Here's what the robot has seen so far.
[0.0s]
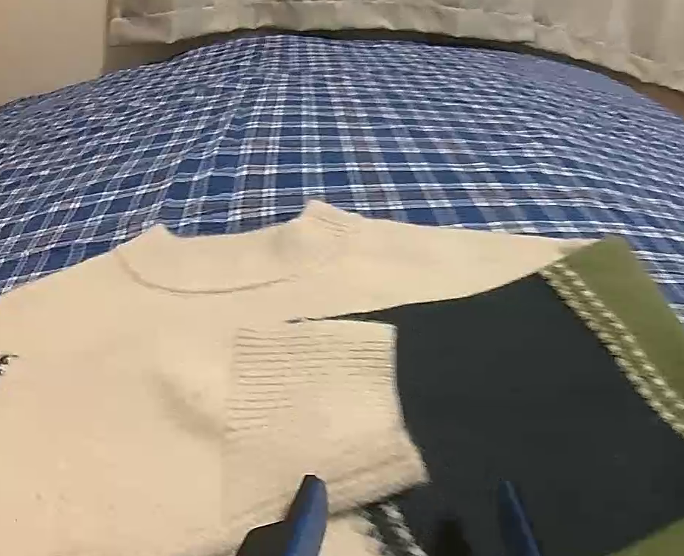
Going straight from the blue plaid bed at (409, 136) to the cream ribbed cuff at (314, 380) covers 32.3 centimetres.
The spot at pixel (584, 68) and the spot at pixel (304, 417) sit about 119.4 centimetres from each other.
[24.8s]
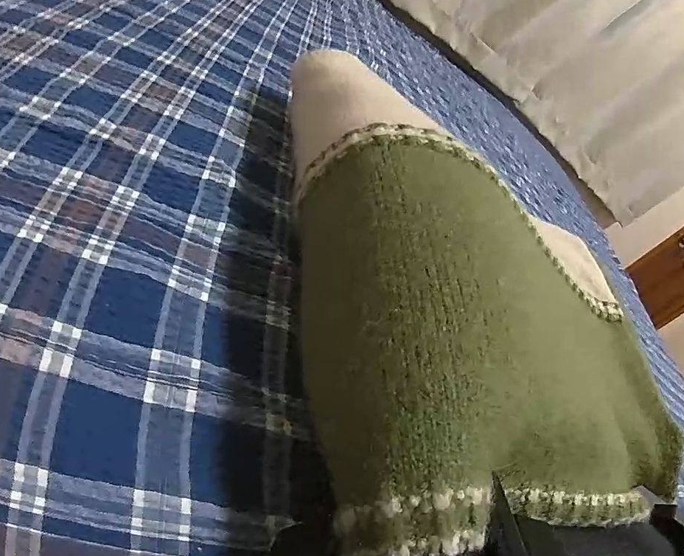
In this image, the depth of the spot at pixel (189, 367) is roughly 11.8 centimetres.
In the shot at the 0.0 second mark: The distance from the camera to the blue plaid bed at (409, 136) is 43.1 centimetres.
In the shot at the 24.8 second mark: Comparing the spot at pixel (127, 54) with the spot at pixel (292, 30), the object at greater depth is the spot at pixel (292, 30).
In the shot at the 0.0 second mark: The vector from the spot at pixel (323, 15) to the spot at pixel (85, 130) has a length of 58.8 centimetres.
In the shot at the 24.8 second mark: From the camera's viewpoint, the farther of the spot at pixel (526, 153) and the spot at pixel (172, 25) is the spot at pixel (526, 153).
